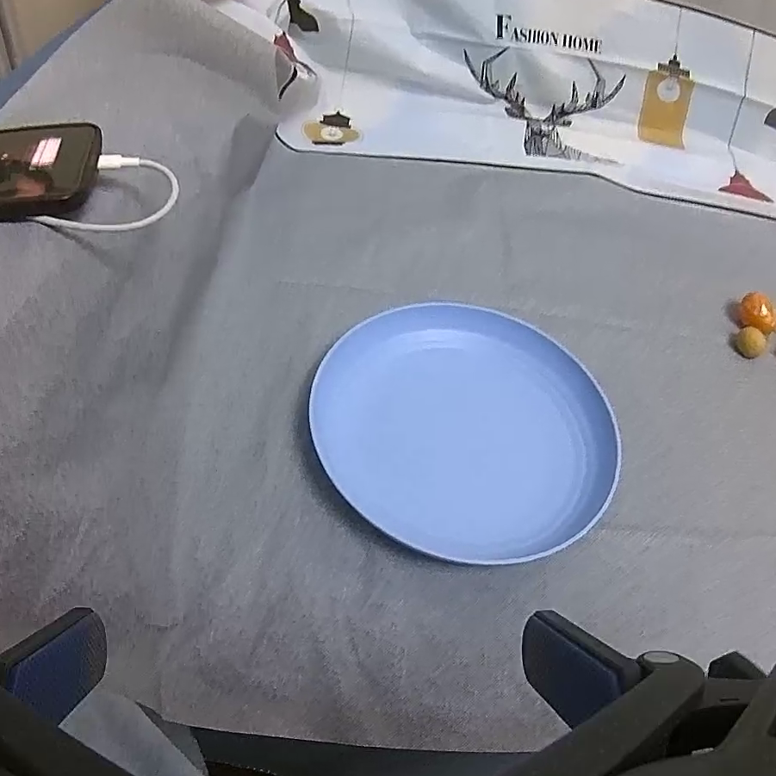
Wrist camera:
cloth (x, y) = (10, 402)
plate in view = Yes
